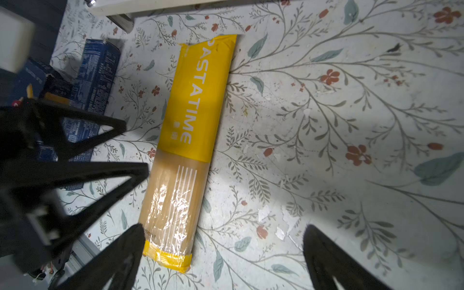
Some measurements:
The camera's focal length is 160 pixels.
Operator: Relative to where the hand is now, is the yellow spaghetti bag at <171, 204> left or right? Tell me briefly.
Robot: Left.
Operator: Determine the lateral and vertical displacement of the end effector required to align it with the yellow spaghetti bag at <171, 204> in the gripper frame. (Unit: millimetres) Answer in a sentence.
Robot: Move the gripper 65 millimetres to the left and 61 millimetres down.
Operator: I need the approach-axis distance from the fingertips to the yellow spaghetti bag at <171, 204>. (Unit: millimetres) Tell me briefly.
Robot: 79 millimetres or so.
